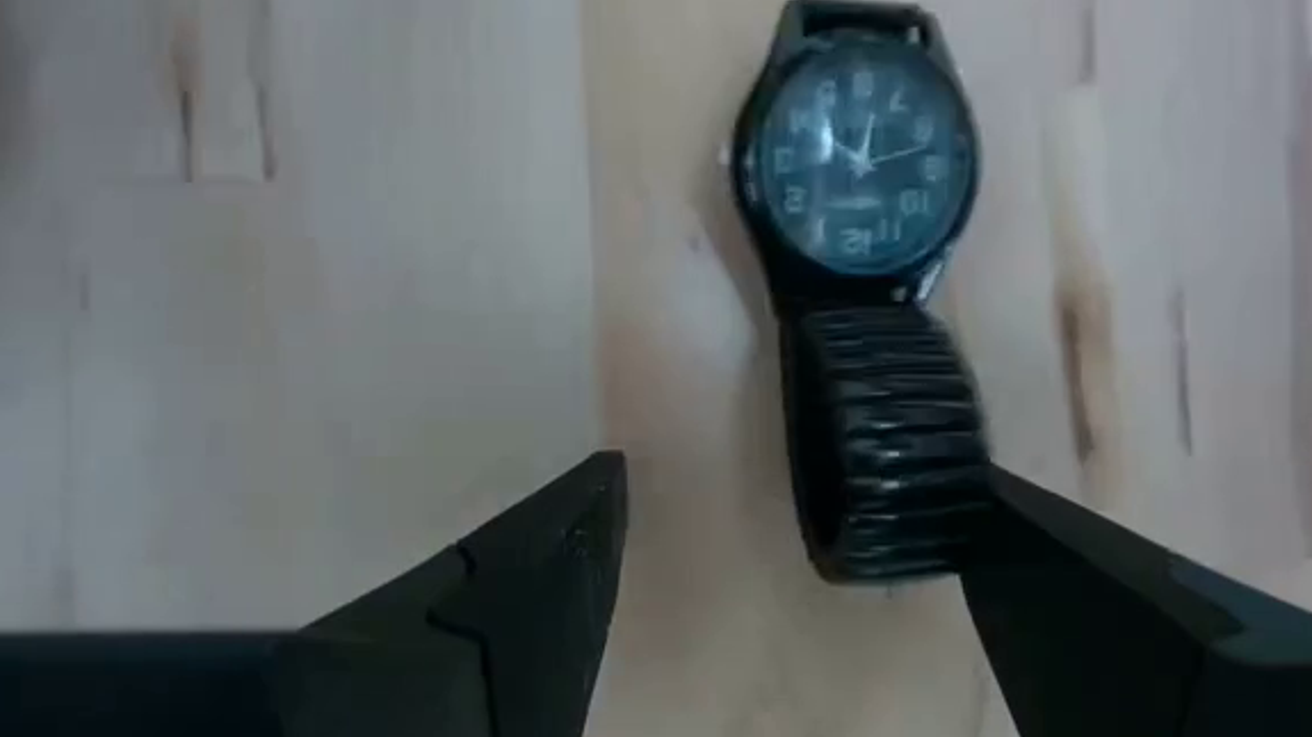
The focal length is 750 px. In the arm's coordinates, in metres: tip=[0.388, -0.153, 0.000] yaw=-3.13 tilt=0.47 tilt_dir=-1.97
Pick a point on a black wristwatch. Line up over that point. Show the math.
Black wristwatch: pixel (856, 147)
Spot straight below the gripper: (789, 484)
Offset right in the picture ≈ 0.008 m
Offset up in the picture ≈ 0.047 m
Picture right, in the arm's axes = (cos(yaw), sin(yaw)) = (cos(-3.13), sin(-3.13)) = (-1.000, -0.012)
Picture up, in the arm's axes = (-sin(yaw), cos(yaw)) = (0.012, -1.000)
Move = offset right * picture right + offset up * picture up = 0.008 * (-1.000, -0.012) + 0.047 * (0.012, -1.000) = (-0.007, -0.047) m
Goal = tip + move = (0.388, -0.153) + (-0.007, -0.047) = (0.381, -0.200) m
Length of the move = sqrt((-0.007)^2 + (-0.047)^2) = 0.048 m
Already lined up (within 0.02 m)? 0.048 >= 0.02, so no
